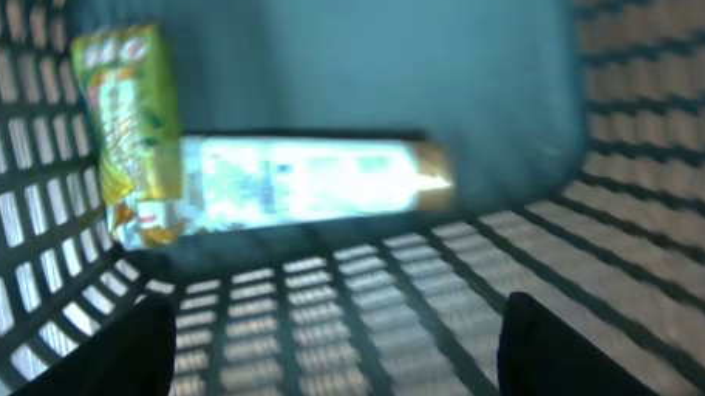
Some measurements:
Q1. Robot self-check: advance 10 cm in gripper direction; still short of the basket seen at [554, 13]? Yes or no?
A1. yes

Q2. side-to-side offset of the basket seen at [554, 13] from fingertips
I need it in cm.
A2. right: 17.3 cm

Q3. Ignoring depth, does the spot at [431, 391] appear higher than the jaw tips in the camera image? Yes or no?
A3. no

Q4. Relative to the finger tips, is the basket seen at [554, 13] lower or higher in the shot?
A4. higher

